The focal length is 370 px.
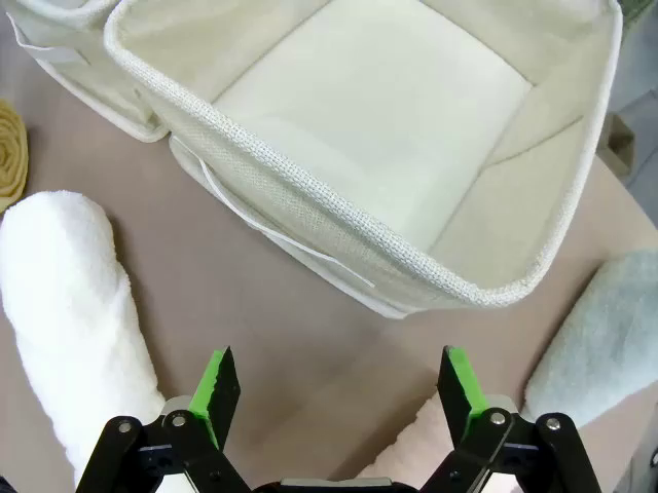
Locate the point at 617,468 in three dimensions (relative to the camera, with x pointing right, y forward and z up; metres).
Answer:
(0.310, 0.266, -0.229)

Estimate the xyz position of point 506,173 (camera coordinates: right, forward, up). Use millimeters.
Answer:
(117, 225, 55)

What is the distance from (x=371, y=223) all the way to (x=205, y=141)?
79 millimetres

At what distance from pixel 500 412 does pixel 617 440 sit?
33.8 cm

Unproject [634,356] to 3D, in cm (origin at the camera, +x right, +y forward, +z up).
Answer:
(21.2, 19.0, -7.0)

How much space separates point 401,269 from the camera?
0.13 meters

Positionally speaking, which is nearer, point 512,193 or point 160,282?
point 512,193

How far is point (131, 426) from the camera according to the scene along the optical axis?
3.46 inches

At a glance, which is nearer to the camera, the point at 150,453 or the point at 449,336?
the point at 150,453

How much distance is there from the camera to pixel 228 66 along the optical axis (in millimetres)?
240

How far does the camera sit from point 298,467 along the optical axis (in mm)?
234

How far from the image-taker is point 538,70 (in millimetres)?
284

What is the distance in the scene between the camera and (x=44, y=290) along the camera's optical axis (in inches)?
6.22

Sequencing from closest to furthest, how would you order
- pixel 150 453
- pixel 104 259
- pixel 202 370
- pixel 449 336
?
pixel 150 453 → pixel 104 259 → pixel 202 370 → pixel 449 336

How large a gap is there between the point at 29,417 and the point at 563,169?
39.5 cm

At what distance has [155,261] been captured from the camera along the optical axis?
0.797ft

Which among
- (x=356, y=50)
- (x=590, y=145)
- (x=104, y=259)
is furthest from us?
(x=356, y=50)

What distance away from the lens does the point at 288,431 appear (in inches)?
9.32

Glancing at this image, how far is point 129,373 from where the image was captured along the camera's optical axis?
0.18m

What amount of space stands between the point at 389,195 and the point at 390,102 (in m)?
0.08

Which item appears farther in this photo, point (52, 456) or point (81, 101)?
point (81, 101)

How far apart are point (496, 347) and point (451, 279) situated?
7.07 inches

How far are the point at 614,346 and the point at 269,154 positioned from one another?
260mm
